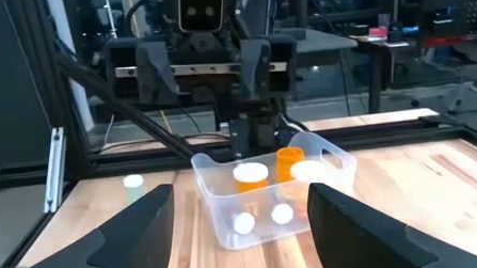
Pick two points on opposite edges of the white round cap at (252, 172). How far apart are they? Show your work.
Real size ≈ 4.7 cm
Endpoints: (233, 172), (268, 172)
Size in the image = 268 - 233 = 35 px
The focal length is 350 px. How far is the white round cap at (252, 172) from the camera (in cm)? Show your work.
Distance = focal length · real size / size in the image = 350 · 4.7 / 35 = 47.0 cm
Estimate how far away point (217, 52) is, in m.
0.336
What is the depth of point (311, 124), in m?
0.781
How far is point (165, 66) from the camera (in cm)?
32.0
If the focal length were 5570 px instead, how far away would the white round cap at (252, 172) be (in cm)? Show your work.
Distance = focal length · real size / size in the image = 5570 · 4.7 / 35 = 748.0 cm
